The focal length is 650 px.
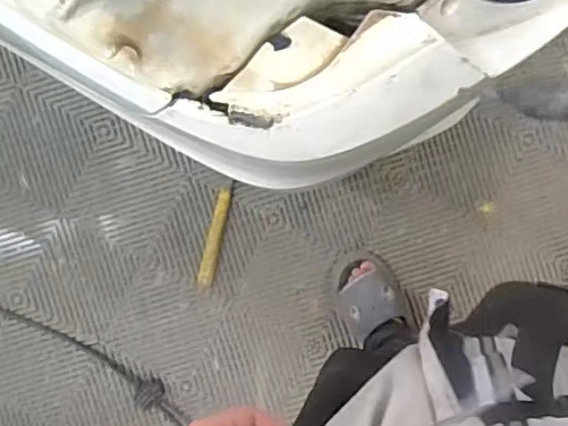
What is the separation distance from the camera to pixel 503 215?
1.234 m

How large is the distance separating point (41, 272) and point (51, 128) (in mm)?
257

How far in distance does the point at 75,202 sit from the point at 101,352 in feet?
0.907

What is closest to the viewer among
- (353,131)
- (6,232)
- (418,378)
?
(418,378)

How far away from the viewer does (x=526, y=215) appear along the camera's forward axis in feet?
4.027

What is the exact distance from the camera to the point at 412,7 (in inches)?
23.34

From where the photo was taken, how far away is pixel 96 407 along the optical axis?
119.4 centimetres

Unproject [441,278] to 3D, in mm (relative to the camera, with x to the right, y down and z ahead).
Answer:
(308, 127, 1238)

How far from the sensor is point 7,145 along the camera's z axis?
1.187 metres

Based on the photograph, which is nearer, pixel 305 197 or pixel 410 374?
pixel 410 374

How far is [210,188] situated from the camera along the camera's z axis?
122.9 cm

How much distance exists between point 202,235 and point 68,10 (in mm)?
741

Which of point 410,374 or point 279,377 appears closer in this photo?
point 410,374

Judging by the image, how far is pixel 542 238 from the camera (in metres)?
1.218

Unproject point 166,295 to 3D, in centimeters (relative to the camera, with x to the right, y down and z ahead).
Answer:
(-21.5, 15.2, 121.9)

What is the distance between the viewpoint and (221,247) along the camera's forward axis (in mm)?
1232

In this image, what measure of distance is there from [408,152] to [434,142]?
5.5cm

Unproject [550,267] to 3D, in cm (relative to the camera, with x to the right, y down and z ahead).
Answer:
(51.9, 10.7, 121.3)

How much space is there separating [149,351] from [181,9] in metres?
0.793

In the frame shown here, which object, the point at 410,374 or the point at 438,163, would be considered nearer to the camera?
the point at 410,374

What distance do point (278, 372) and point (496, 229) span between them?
50.3 cm

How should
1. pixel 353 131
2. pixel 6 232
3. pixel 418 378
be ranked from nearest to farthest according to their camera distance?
pixel 418 378, pixel 353 131, pixel 6 232

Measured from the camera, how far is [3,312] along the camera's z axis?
1.172 metres
